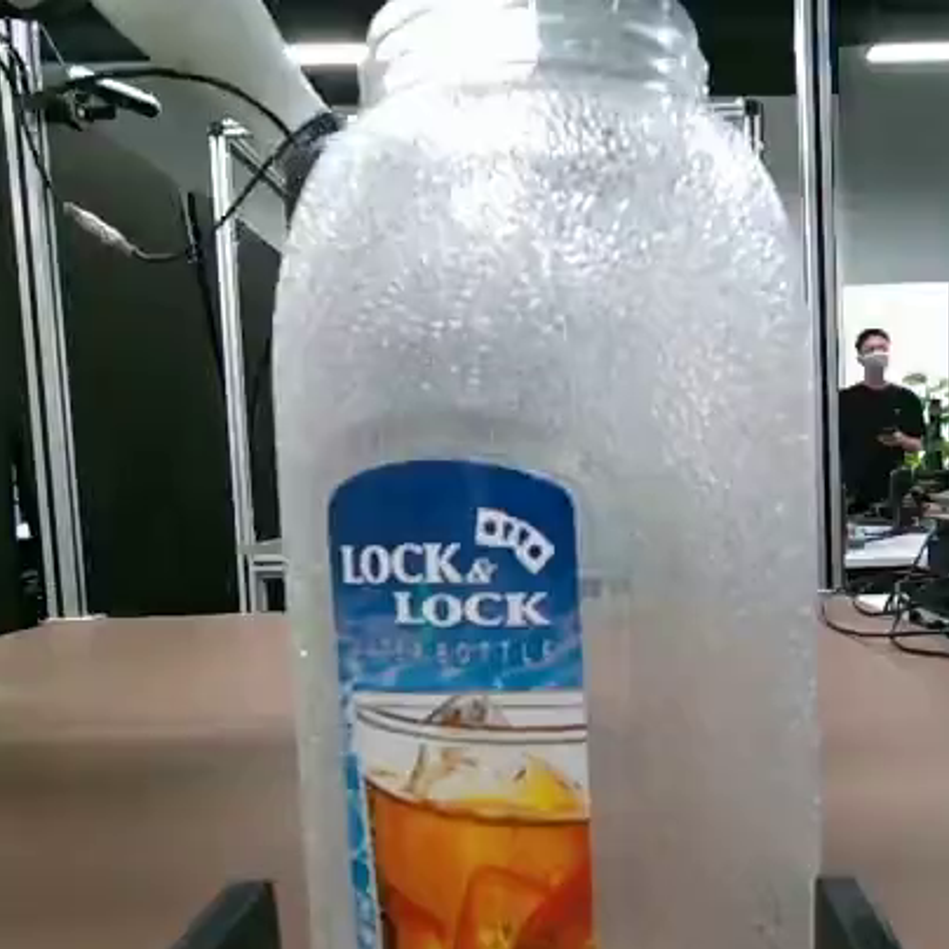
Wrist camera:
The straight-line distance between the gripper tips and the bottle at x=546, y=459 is 79 mm.
